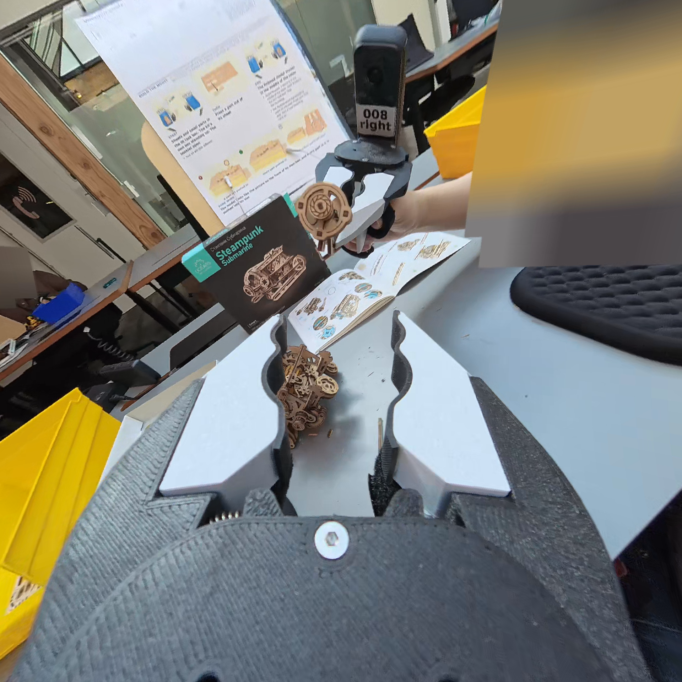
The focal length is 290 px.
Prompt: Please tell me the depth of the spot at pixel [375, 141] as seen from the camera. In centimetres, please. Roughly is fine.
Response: 30 centimetres

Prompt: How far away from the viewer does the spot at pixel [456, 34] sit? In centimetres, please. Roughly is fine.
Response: 241 centimetres

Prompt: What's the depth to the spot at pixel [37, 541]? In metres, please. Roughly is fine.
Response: 0.29 metres

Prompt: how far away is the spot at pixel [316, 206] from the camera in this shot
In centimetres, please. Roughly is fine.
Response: 16 centimetres

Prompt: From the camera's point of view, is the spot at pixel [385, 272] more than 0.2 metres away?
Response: yes

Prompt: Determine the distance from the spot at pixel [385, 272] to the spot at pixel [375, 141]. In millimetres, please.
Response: 203 millimetres

